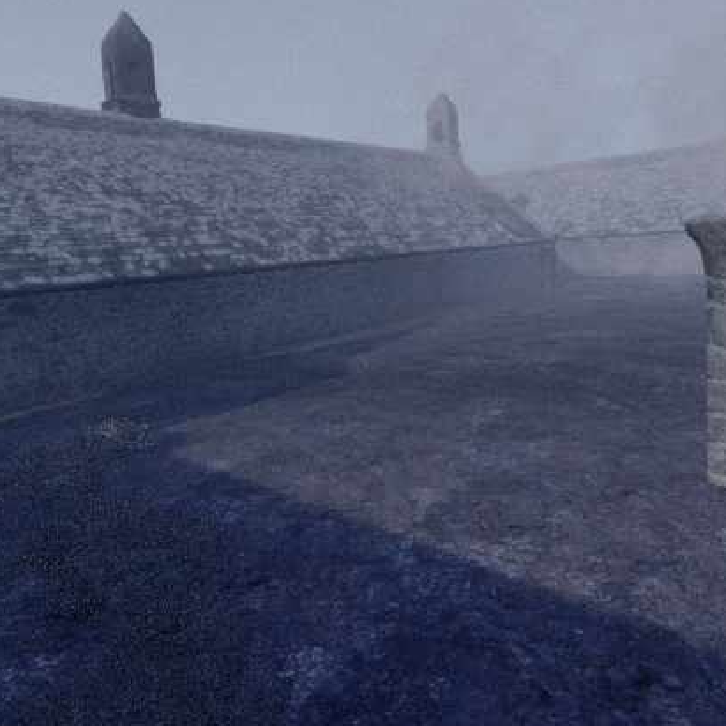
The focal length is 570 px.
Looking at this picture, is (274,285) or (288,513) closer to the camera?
(288,513)

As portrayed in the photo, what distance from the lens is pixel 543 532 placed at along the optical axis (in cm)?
676

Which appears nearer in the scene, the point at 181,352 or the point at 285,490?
the point at 285,490

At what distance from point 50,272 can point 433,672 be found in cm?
1254

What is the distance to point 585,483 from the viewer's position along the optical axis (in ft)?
26.2

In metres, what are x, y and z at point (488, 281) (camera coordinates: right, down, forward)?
(6.41, -4.43, 30.30)

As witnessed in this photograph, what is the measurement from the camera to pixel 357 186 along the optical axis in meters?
26.7

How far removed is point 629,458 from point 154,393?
10.4 metres

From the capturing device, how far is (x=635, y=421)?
408 inches

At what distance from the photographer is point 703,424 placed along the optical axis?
10.1 meters

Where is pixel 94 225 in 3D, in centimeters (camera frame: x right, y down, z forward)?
(-765, -393, 1497)

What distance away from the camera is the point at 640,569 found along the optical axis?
19.8 feet

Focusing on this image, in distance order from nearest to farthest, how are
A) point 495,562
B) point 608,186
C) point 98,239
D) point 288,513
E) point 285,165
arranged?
point 495,562, point 288,513, point 98,239, point 285,165, point 608,186

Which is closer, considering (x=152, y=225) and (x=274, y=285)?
(x=152, y=225)

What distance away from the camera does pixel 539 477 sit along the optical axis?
8195 millimetres

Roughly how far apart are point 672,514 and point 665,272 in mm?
38234

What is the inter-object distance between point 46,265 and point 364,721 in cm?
1280

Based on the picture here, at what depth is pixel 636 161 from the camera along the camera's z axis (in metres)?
45.3

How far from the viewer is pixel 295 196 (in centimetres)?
2277

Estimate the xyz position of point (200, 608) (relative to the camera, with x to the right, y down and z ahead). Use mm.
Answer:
(-1426, 2081, 4988)

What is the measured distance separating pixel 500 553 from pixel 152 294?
12.0 meters

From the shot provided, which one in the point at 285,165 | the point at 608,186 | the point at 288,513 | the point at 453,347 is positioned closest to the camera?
the point at 288,513

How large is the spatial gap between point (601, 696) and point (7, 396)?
12810mm
